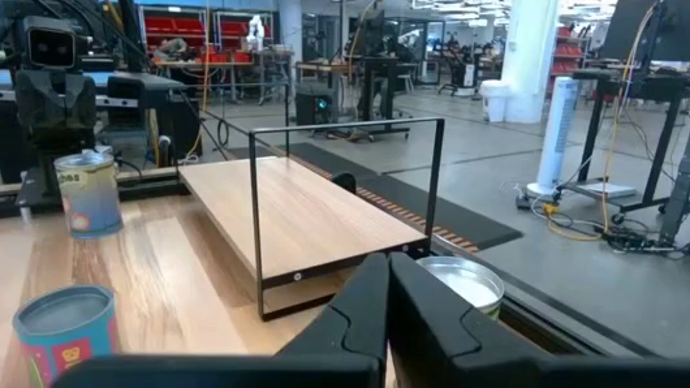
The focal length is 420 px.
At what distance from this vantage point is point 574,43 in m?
4.25

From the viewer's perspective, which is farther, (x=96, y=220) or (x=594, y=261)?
(x=594, y=261)

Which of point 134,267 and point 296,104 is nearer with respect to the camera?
point 134,267

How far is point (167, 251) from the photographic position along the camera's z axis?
1.727 ft

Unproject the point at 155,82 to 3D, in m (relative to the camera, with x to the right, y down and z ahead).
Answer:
(-0.477, -0.280, 1.065)

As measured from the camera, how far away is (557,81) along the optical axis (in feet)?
9.74

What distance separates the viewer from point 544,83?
4299mm

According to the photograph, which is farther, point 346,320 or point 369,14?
point 369,14

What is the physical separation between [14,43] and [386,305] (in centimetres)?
62.1

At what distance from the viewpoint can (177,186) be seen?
72.6 centimetres

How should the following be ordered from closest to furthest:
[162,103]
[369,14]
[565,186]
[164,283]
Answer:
[164,283]
[162,103]
[565,186]
[369,14]

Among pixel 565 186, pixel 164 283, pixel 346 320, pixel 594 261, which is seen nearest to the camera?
pixel 346 320

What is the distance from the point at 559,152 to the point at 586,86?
0.53 meters

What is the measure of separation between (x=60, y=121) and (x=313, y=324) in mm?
512

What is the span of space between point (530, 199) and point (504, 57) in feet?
6.61

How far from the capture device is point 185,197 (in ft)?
2.34

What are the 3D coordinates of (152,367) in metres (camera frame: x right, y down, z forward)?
(-0.016, 0.015, 0.035)

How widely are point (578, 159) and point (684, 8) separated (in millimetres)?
1321

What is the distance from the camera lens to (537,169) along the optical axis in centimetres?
374.8

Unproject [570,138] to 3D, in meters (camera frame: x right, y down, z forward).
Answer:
(1.794, -0.440, 3.336)

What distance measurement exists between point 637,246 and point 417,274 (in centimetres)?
283.7

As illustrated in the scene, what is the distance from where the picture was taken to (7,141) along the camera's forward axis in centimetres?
96.6

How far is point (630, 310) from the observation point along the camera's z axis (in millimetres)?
1805
